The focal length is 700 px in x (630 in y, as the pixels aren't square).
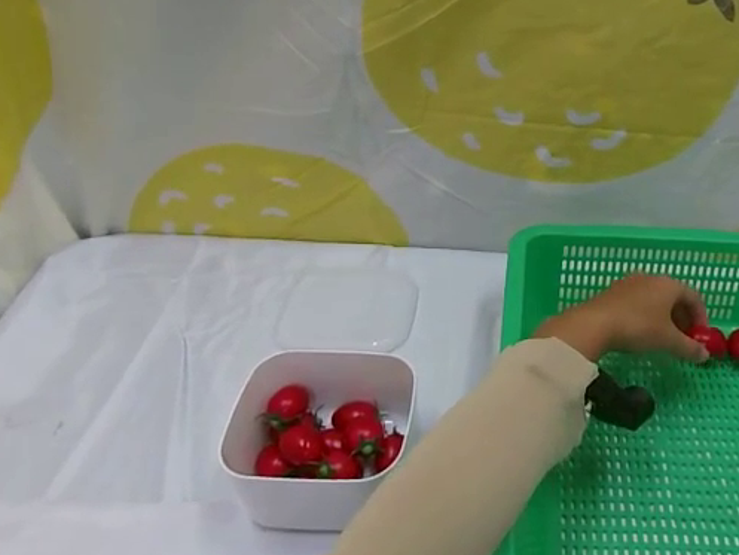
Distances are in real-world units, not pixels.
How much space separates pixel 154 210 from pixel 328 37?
307 mm

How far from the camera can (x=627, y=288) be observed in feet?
1.626

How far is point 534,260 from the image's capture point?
1.925 ft

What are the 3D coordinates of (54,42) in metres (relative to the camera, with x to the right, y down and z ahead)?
(-0.263, -0.224, 0.642)

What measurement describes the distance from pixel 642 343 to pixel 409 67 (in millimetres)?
322

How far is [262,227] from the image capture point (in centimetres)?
77.8

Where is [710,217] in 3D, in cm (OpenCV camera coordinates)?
(33.8, -6.2, 64.7)

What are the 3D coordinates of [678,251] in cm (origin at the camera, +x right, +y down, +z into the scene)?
(27.1, -2.1, 58.2)

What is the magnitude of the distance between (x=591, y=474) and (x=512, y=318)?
147 mm

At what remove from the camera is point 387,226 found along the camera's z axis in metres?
0.739

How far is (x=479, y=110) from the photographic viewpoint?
24.04 inches

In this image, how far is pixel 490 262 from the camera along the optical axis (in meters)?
0.733

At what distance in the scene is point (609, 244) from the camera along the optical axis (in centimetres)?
58.6

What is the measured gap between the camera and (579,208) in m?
0.670

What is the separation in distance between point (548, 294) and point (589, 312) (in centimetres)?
13.9

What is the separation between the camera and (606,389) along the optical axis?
45.8cm

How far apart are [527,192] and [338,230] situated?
0.209 meters

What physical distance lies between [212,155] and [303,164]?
8.7 cm
